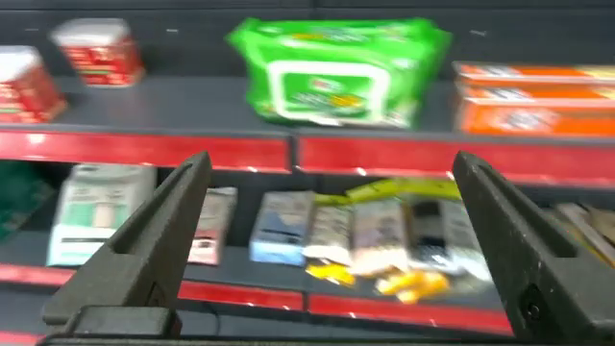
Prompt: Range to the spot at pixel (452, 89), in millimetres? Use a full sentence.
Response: The spot at pixel (452, 89) has a depth from the camera of 422 mm.

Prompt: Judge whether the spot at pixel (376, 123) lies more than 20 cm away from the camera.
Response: Yes.

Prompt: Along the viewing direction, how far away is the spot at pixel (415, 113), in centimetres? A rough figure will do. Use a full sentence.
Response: The camera is separated from the spot at pixel (415, 113) by 39 cm.

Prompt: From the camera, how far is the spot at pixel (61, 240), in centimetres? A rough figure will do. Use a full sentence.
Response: Measured from the camera, the spot at pixel (61, 240) is 74 cm away.

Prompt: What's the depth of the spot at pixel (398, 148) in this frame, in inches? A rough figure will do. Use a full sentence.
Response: The spot at pixel (398, 148) has a depth from the camera of 14 in.

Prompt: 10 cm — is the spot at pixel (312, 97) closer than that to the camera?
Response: No.

